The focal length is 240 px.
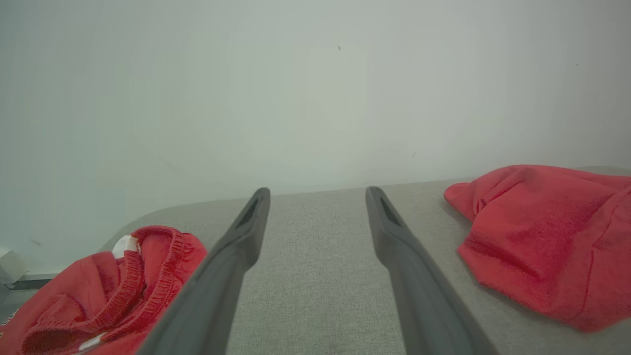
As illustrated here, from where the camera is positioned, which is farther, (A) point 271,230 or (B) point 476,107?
(B) point 476,107

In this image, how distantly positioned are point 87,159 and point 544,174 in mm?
843

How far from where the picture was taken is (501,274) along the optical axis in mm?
237

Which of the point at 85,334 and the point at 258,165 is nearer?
the point at 85,334

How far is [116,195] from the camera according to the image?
0.579 metres

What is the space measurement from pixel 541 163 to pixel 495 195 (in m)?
0.517

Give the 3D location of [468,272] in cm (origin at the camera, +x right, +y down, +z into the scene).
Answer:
(16.9, 9.3, 26.0)

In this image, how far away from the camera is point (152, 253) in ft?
0.880

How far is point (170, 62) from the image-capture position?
462 mm

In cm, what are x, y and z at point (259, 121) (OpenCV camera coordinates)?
(-12.6, -15.0, 52.7)

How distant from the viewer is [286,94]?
50.6cm

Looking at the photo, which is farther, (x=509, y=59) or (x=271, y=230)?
(x=509, y=59)

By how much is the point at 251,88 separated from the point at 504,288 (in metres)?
0.520

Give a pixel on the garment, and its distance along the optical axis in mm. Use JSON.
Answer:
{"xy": [542, 236], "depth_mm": 234}

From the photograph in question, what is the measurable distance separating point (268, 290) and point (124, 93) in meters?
0.517

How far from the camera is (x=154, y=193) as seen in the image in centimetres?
58.5

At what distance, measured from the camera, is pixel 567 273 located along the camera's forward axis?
0.209 m

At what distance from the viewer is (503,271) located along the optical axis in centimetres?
24.1
